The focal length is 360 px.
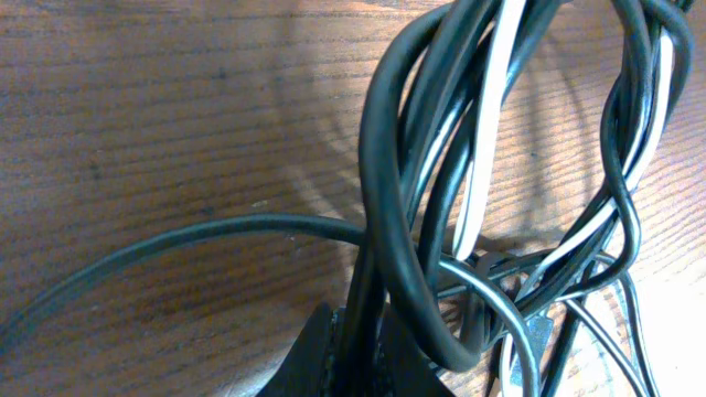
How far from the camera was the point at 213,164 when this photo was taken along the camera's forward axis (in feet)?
0.310

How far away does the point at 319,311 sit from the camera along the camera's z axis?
8.7cm

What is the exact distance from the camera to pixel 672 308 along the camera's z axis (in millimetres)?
194

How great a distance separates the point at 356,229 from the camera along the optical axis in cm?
10.5

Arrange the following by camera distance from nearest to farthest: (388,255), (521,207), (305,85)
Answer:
(388,255) < (305,85) < (521,207)

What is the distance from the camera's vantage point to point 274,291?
100 mm

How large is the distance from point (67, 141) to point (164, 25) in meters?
0.037

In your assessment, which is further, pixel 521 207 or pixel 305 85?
pixel 521 207

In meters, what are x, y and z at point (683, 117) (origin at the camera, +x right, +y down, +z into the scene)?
(0.191, -0.047, 0.206)

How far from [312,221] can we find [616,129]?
10.6cm

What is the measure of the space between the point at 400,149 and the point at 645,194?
0.182 metres

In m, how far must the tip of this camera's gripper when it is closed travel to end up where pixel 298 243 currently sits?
0.027

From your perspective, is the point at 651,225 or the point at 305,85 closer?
the point at 305,85

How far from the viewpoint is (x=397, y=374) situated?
61mm

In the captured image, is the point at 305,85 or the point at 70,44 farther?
the point at 305,85

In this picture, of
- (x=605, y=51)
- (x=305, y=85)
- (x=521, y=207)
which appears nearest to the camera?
(x=305, y=85)

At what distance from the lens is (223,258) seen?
9.5 cm

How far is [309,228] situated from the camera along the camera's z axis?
10.3 centimetres

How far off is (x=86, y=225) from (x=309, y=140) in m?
0.059

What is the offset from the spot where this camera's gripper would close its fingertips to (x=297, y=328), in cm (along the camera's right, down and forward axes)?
(-1.6, 0.4, 0.8)

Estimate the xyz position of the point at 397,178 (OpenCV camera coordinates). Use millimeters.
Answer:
(8, -4, 66)

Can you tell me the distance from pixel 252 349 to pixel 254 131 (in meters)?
0.060

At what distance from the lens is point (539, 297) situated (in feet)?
0.411

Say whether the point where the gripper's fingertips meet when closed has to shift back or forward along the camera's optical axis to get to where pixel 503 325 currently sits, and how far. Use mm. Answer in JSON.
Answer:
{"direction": "forward", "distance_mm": 25}

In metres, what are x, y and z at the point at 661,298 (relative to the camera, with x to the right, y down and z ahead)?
(0.163, 0.053, 0.189)

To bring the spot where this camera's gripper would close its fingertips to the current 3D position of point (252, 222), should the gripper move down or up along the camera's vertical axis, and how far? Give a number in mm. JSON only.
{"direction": "up", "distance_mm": 27}

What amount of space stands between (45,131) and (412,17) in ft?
0.364
